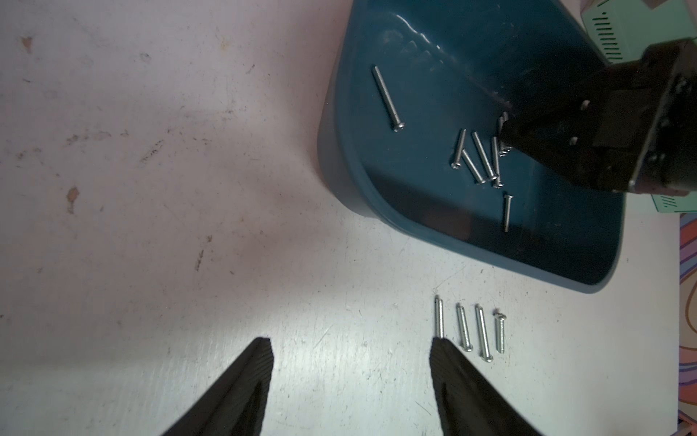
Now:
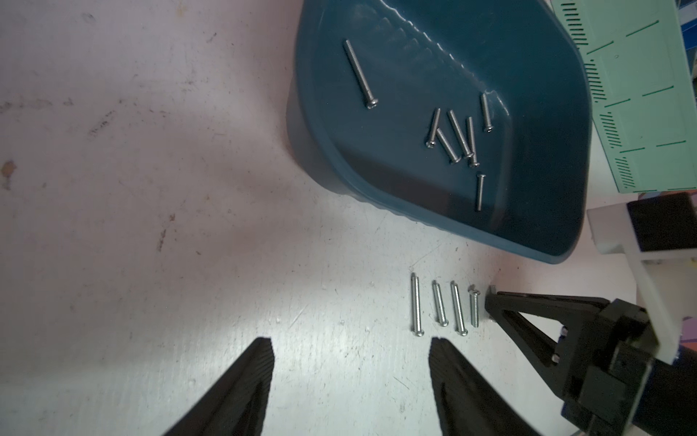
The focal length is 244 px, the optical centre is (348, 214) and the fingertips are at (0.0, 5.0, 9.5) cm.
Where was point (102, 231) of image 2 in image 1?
[148, 251]
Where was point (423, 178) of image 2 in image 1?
[448, 199]
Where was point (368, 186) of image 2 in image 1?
[391, 212]
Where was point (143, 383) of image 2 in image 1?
[178, 397]
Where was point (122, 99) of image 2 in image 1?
[170, 129]
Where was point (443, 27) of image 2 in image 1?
[467, 48]
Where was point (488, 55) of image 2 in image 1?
[512, 73]
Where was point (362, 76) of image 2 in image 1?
[389, 100]
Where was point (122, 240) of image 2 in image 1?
[165, 260]
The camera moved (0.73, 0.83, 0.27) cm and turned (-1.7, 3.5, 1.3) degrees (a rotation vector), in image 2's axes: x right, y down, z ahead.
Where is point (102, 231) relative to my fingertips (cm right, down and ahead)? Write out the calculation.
Same point in image 1: (148, 251)
Lens distortion: small, but non-square pixels can throw off triangulation
Depth: about 10.9 cm
Right of the camera = (x - centre x) * depth / focal length = (102 - 348) * 10.9 / 244 = -11.0 cm
Down from the camera = (y - centre y) * depth / focal length = (231 - 214) * 10.9 / 244 = 0.8 cm
From the fingertips = (right, down, depth) - fingertips = (-11.0, 0.8, 10.9) - (0.0, 5.0, 9.5) = (-11.0, -4.2, 1.4) cm
Would the fingertips close on that exact spot? no
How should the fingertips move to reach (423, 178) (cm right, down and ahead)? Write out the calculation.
Same point in image 1: (448, 199)
Lens distortion: small, but non-square pixels can throw off triangulation
Depth: about 19.8 cm
Right of the camera = (x - centre x) * depth / focal length = (423 - 348) * 19.8 / 244 = 6.1 cm
Down from the camera = (y - centre y) * depth / focal length = (178 - 214) * 19.8 / 244 = -2.9 cm
From the fingertips = (right, down, depth) - fingertips = (6.1, -2.9, 19.8) - (0.0, 5.0, 9.5) = (6.1, -7.9, 10.3) cm
Would the fingertips close on that exact spot? no
